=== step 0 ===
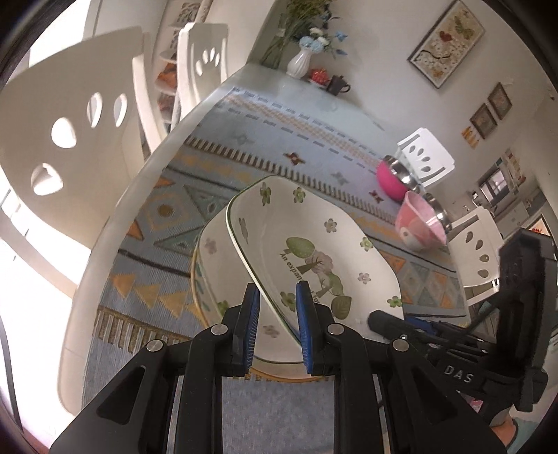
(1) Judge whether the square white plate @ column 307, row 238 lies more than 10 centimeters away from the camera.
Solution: yes
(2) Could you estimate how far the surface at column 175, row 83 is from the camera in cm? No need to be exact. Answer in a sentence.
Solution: I'd say 76 centimeters.
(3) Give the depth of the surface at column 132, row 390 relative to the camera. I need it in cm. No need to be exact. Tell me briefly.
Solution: 4 centimeters or so.
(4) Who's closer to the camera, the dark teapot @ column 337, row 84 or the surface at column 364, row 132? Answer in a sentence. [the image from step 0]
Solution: That would be the surface at column 364, row 132.
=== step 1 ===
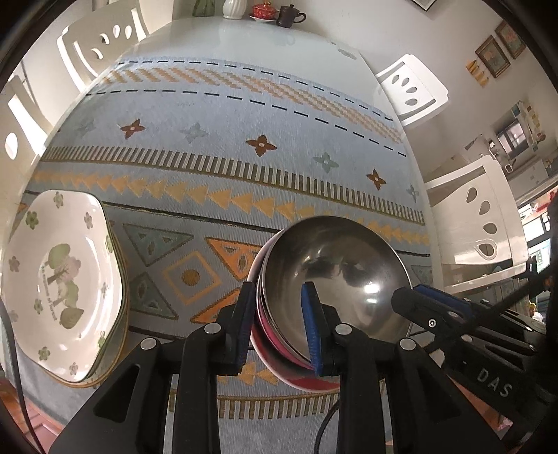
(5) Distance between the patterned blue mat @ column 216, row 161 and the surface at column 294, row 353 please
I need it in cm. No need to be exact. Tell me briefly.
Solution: approx 23 centimeters
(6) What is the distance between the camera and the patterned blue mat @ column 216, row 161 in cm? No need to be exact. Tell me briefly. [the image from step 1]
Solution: 25 centimeters.
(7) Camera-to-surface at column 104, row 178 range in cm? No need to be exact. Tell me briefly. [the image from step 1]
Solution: Looks like 20 centimeters.
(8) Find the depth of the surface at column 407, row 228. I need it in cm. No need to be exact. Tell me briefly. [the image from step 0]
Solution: 35 centimeters.
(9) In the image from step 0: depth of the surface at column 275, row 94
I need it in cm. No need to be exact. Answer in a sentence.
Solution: It's roughly 54 centimeters from the lens.
